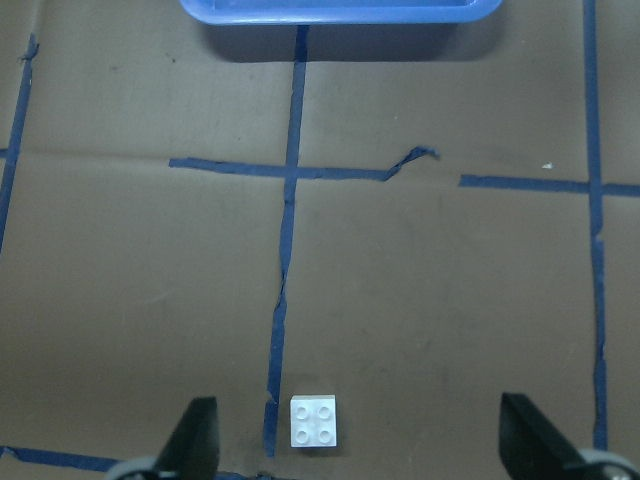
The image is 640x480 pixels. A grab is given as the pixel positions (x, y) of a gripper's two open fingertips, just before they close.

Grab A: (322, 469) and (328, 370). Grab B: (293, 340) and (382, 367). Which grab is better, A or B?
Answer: A

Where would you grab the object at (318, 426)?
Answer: [[278, 419], [349, 418]]

